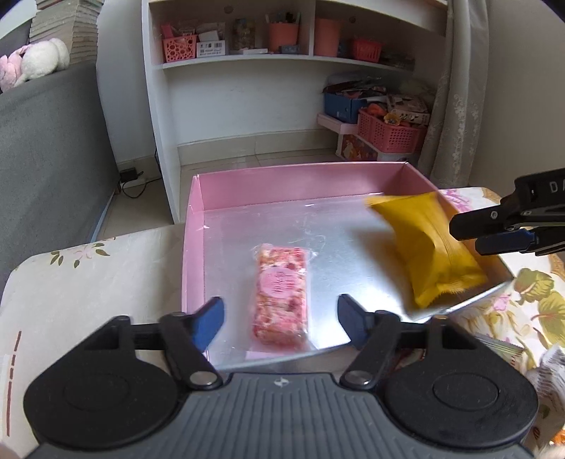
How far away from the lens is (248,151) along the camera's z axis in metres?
1.085

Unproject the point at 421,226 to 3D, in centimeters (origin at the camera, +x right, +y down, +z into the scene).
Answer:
(11.9, -1.2, 19.9)

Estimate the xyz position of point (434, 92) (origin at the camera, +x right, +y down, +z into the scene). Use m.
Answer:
(0.554, -0.530, 0.714)

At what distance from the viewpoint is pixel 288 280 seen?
0.176 m

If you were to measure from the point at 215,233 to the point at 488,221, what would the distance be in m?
0.227

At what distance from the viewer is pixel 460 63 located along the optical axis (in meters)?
0.491

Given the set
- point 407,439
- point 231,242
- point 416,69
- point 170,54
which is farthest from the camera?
point 416,69

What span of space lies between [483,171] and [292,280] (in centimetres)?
95.5

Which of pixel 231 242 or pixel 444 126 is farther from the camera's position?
pixel 444 126

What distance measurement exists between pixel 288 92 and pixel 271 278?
1.006m

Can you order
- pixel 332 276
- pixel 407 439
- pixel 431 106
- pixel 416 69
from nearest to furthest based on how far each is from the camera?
pixel 407 439 < pixel 332 276 < pixel 431 106 < pixel 416 69

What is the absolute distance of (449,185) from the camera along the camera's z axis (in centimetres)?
72.3

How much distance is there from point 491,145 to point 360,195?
2.553 ft

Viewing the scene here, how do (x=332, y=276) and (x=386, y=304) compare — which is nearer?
(x=386, y=304)

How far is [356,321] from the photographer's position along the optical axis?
0.343 feet

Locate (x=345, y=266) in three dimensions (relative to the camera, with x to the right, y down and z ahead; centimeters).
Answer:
(5.7, 2.3, 22.4)

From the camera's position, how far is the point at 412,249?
0.204m

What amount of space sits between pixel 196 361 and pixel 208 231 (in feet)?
0.646

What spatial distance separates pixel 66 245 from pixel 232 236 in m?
0.484

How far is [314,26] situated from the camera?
2.122 feet

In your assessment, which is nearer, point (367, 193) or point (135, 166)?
point (367, 193)

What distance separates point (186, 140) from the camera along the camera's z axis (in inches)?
38.27

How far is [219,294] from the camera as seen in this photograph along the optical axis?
199 mm
